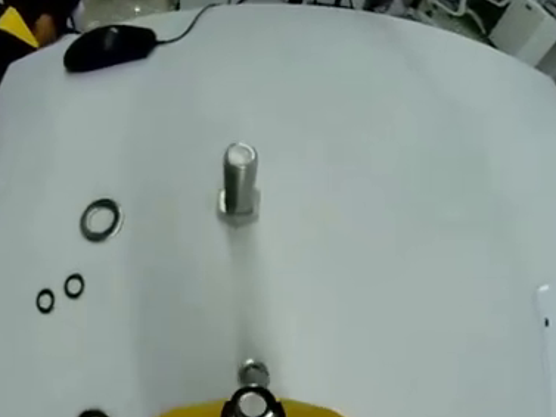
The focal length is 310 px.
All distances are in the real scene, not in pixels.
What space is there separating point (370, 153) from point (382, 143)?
0.069ft

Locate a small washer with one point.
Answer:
[252,408]

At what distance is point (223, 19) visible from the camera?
0.341m

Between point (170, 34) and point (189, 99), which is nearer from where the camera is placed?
point (189, 99)

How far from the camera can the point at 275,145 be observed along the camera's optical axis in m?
0.256

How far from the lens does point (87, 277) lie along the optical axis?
0.187 m

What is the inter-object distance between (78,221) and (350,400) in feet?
0.774

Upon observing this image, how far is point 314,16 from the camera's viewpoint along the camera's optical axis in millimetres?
370

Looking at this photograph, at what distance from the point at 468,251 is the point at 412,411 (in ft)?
0.475

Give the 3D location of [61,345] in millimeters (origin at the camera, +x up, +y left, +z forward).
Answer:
(-89, 148, 162)

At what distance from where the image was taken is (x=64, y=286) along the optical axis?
0.591ft

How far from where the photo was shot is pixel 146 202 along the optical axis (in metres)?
0.218

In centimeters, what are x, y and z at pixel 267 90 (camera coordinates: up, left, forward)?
(11.4, 0.7, 28.6)

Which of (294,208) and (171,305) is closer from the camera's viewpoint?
(171,305)

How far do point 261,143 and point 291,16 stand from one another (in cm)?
23.2

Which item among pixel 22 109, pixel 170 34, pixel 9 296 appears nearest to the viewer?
pixel 9 296

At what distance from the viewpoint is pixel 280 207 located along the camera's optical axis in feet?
0.758

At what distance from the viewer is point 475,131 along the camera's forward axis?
0.320 metres
